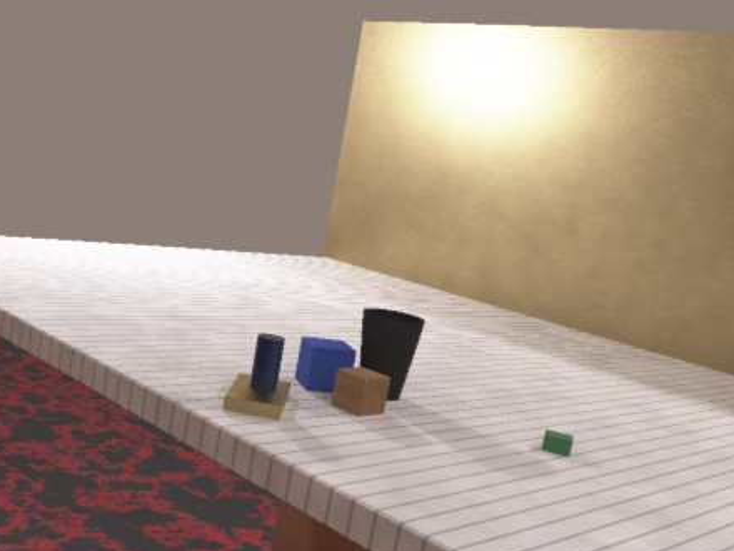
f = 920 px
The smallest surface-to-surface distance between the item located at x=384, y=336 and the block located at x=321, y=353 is 9 mm.
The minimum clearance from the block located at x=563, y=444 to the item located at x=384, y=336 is 142 mm.
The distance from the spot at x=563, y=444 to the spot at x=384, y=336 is 189 mm.
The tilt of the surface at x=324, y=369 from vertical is 0°.
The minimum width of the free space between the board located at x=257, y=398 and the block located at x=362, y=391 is 40 mm.
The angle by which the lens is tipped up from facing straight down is 83°.
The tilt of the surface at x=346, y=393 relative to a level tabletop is 90°.
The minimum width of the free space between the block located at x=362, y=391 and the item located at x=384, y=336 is 26 mm.
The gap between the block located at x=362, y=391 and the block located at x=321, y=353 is 25 mm.
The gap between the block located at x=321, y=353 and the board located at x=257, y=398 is 30 mm.
